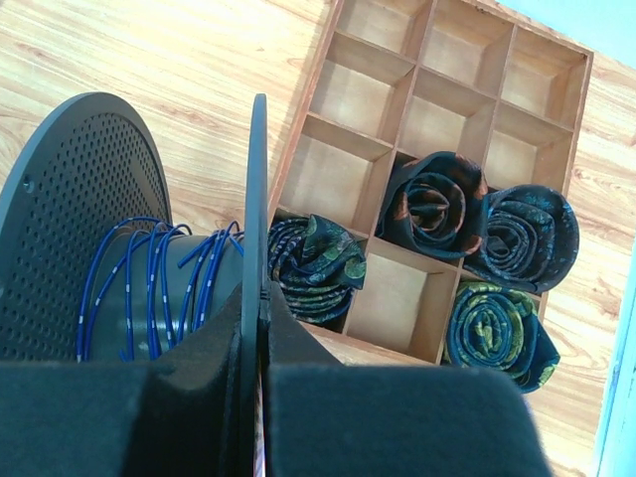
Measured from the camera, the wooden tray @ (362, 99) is 427 mm away.
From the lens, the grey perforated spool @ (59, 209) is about 125 mm away.
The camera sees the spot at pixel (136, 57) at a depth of 377 mm.
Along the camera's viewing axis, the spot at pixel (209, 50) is 396 mm out.
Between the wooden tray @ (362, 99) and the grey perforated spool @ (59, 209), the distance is 350 mm.
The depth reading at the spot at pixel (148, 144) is 190 mm.
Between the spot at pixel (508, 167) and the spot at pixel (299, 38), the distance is 250 mm.
